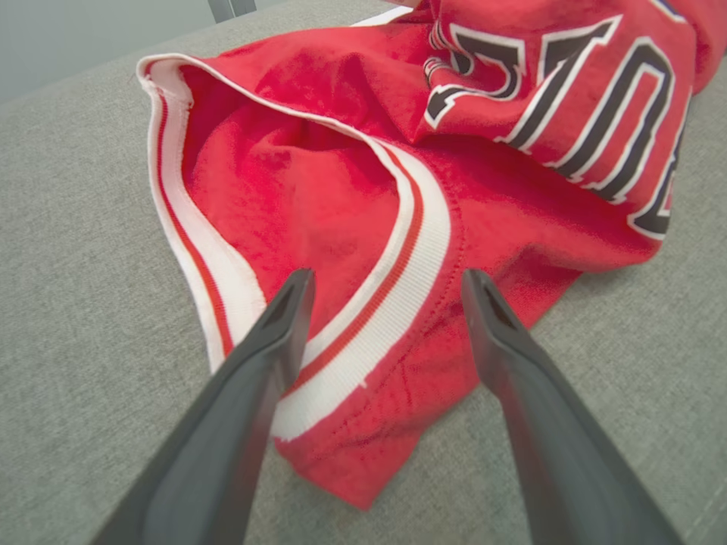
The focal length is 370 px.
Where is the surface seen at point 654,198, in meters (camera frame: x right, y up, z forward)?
(0.095, 0.024, 0.115)

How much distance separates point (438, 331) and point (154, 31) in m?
0.665

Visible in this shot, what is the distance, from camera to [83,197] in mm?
180

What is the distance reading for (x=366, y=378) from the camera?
99 mm

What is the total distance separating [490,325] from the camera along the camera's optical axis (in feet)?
0.273

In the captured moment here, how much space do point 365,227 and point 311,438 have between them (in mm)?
65

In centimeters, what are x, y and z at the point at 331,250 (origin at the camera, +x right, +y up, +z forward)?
(-1.1, 0.7, 12.5)

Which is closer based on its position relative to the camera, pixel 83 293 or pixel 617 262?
pixel 617 262

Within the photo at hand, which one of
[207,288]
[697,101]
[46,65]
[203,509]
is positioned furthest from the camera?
[46,65]

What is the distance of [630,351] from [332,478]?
111 millimetres

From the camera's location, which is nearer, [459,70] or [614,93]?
[614,93]

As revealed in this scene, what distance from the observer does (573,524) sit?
5.2cm

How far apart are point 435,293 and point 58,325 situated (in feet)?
0.462

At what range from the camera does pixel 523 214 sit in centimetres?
12.5

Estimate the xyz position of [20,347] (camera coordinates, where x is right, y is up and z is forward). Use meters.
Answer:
(-0.127, -0.028, 0.136)

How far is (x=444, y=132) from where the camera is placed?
5.05 inches

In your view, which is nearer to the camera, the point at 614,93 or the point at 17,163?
the point at 614,93

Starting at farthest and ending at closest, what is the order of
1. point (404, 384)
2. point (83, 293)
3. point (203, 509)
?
point (83, 293) > point (404, 384) > point (203, 509)

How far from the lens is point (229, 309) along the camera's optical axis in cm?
12.0

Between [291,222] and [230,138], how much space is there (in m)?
0.056

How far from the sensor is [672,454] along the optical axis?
0.117 meters

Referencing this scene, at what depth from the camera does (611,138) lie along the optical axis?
110mm

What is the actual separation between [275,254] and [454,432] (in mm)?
87
